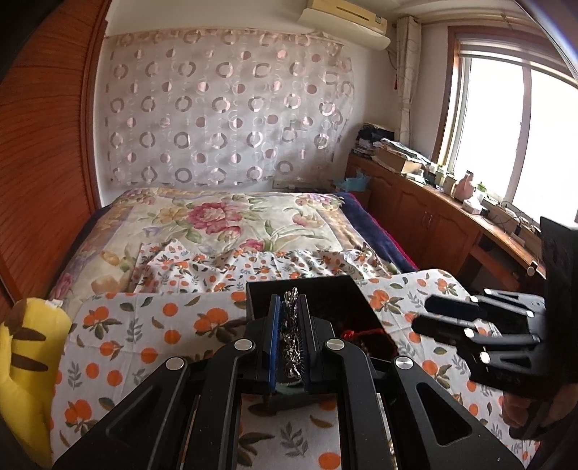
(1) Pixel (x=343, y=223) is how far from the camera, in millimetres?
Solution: Pixel (x=343, y=223) sits about 1157 mm away.
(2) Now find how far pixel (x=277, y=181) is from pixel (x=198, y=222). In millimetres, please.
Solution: They're about 1260 mm apart.
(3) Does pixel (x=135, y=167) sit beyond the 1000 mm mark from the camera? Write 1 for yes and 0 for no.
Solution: 1
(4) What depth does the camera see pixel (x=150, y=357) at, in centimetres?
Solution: It's 18.7 cm away.
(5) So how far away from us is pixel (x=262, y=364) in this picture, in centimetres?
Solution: 7.2 cm from the camera.
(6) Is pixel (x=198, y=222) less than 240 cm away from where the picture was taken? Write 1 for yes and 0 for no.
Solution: 1
